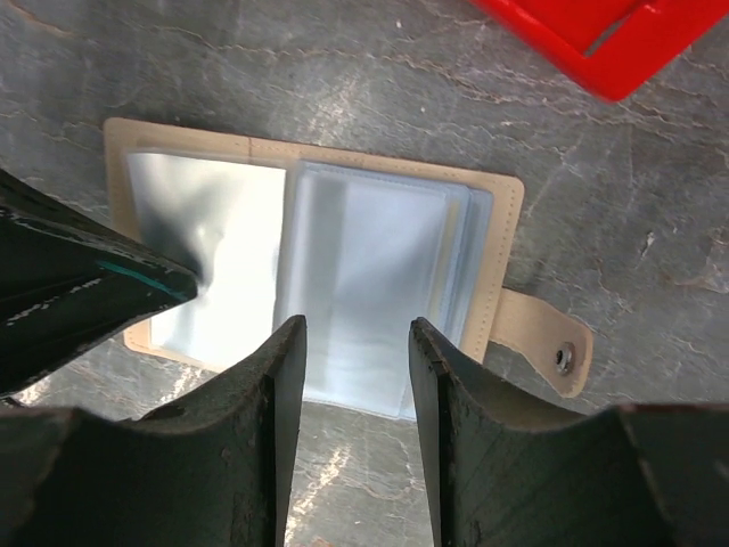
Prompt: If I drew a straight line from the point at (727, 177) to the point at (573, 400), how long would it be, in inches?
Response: 3.7

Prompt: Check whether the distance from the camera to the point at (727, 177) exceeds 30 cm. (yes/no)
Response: no

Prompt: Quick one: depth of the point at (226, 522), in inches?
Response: 2.6

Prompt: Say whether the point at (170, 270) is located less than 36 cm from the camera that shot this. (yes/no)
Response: yes

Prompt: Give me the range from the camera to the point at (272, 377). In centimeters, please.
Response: 9.4

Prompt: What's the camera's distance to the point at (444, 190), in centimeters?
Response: 15.2

